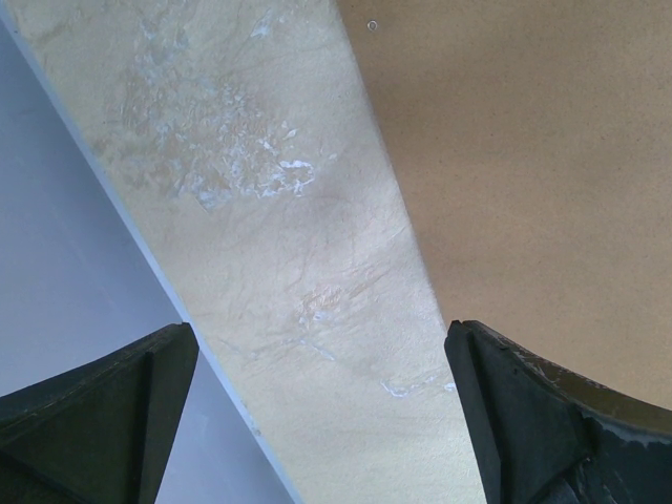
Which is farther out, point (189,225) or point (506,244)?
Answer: point (189,225)
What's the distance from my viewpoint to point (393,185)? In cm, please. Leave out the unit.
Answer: 23
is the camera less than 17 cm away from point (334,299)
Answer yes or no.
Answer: No
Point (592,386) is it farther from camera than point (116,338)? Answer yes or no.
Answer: No
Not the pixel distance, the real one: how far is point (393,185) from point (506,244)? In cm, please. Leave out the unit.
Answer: 7
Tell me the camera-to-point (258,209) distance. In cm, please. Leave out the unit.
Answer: 26
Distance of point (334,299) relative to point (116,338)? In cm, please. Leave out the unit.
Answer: 16
